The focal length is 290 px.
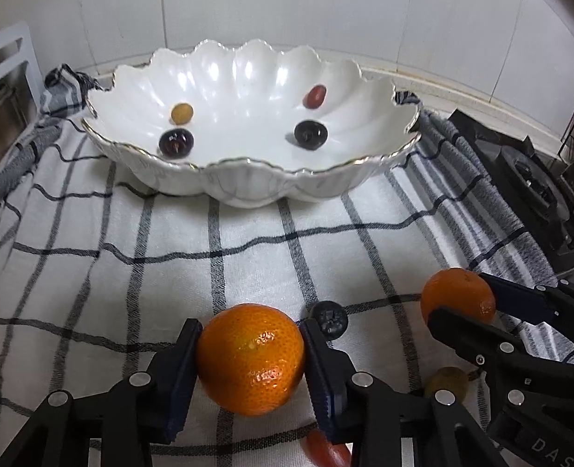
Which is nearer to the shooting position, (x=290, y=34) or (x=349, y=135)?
(x=349, y=135)

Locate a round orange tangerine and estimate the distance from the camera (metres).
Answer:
(251,358), 0.089 metres

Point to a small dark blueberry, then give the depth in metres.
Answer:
[328, 319], 0.147 metres

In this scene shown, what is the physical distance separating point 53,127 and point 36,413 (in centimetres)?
32.7

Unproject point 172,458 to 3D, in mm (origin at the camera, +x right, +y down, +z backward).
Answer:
(-51, 107, -96)

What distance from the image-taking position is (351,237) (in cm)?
20.1

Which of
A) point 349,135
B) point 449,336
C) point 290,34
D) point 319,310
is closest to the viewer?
point 449,336

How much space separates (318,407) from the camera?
78mm

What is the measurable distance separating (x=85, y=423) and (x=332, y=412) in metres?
0.071

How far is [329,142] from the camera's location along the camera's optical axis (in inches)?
10.19

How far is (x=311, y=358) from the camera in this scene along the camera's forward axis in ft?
0.308

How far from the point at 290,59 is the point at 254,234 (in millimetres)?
253

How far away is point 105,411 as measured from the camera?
0.053m

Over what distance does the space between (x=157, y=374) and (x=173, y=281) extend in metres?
0.091

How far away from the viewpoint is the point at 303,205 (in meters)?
0.216

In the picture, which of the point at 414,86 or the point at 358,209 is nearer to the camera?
the point at 358,209

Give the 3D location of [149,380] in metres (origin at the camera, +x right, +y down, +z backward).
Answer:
(-0.040, 0.043, -0.069)

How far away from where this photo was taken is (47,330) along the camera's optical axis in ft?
0.401

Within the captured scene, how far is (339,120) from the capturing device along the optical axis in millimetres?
287

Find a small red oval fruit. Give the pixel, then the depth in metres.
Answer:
(327, 451), 0.102 metres
